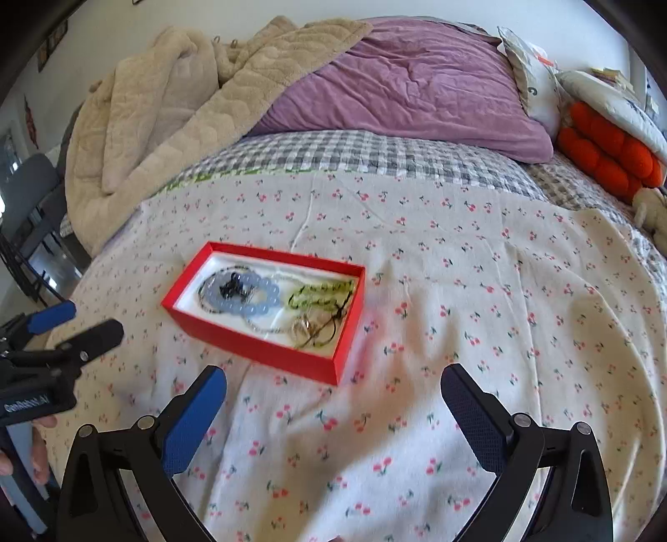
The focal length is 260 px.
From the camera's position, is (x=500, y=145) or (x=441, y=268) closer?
(x=441, y=268)

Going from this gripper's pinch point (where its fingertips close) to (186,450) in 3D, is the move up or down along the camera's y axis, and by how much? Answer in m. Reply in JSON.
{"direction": "down", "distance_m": 0.017}

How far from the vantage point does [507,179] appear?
13.66 inches

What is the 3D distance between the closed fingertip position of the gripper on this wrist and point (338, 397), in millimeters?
89

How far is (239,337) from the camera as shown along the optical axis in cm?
19.1

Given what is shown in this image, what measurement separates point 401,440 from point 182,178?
579mm

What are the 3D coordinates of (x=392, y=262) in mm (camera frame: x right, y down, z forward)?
(64, -34, 279)

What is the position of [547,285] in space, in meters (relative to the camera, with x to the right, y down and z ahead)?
(0.257, -0.009, 0.232)

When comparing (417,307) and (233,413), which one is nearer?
(233,413)

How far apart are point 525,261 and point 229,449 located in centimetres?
37.3

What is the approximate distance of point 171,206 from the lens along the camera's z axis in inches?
16.01

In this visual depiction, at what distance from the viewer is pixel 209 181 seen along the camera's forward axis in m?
0.389

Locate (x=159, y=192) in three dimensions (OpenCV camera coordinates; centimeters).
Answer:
(-37.7, -21.7, 43.1)

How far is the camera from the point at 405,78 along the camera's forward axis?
436mm

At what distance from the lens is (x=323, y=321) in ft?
0.691

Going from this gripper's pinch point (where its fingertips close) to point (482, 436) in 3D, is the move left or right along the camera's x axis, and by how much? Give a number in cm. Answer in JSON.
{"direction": "right", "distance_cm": 5.0}

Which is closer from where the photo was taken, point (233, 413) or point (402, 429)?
point (402, 429)

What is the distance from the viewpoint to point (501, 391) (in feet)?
0.599

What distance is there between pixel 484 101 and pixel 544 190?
25.9 cm

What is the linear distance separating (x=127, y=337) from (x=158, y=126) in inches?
26.06

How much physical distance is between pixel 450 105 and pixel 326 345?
1.960ft

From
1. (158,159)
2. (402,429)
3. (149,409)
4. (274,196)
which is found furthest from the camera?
(158,159)

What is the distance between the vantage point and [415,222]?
0.331m

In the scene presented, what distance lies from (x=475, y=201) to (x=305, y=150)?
295mm

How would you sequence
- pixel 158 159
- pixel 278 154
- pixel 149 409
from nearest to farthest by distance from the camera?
pixel 149 409, pixel 278 154, pixel 158 159

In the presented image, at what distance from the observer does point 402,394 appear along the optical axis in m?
0.185

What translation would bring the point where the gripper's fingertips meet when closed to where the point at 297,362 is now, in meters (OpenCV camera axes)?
(-0.029, 0.017, 0.062)
